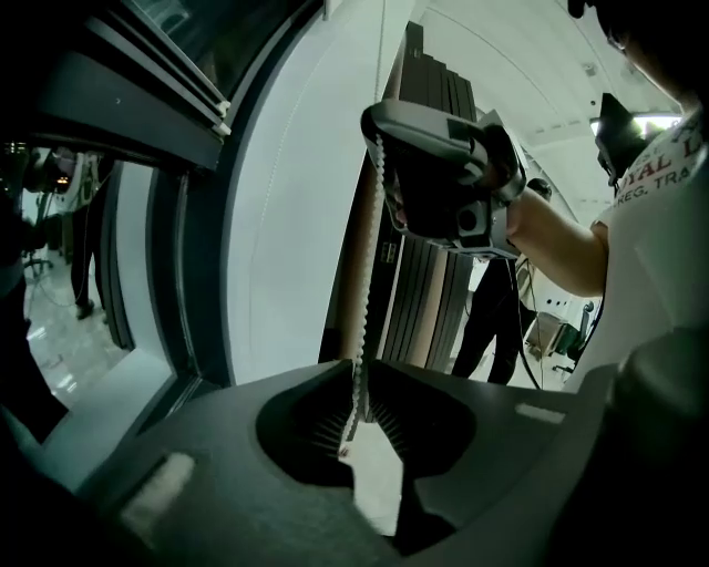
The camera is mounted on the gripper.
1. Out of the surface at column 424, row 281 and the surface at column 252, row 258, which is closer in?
surface at column 252, row 258
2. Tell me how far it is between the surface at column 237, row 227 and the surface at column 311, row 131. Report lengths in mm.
252
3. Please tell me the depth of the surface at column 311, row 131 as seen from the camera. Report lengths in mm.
267
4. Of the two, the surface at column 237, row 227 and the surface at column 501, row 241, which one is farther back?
surface at column 237, row 227
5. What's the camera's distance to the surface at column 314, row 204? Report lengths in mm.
313
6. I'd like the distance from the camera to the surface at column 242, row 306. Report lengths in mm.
331
